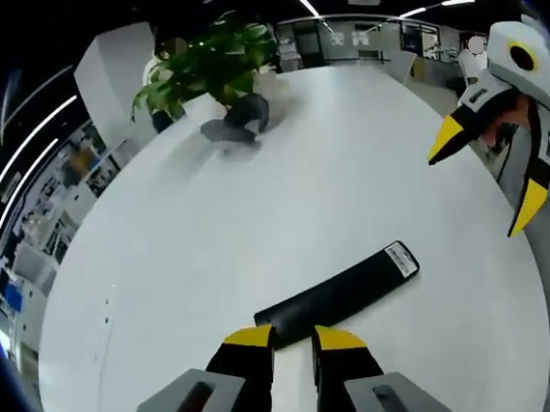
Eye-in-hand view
Is the camera more than 50 inches away from the point at x=438, y=90? Answer: yes
Is the camera more than 34 inches away from the point at x=178, y=172? Answer: no
Is the camera more than 2.6 inches away from the point at x=199, y=361? Answer: yes
